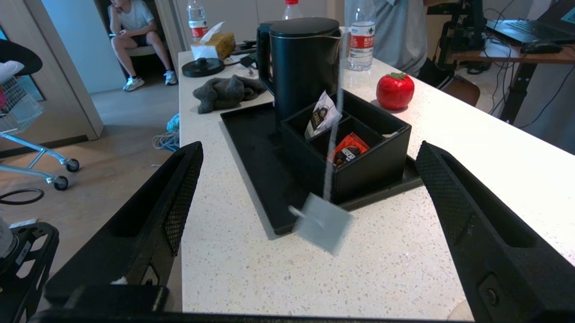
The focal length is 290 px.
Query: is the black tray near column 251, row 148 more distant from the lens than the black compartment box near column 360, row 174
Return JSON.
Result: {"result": true}
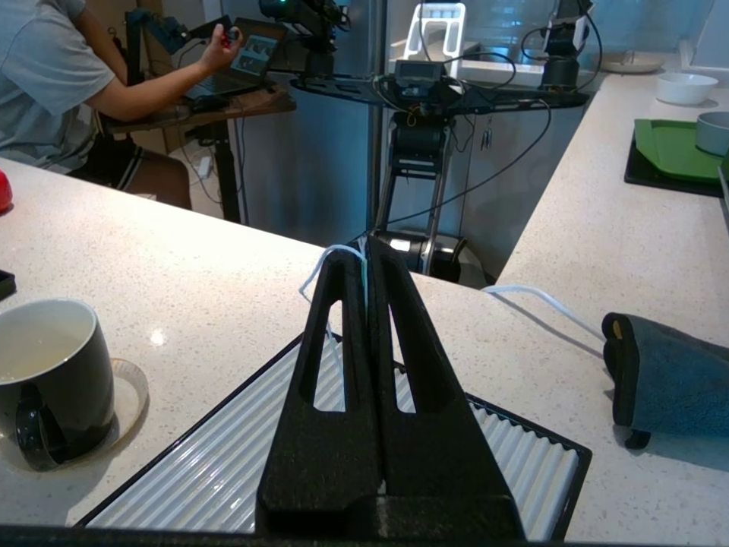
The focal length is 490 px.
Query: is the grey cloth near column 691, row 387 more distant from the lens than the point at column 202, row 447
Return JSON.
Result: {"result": true}
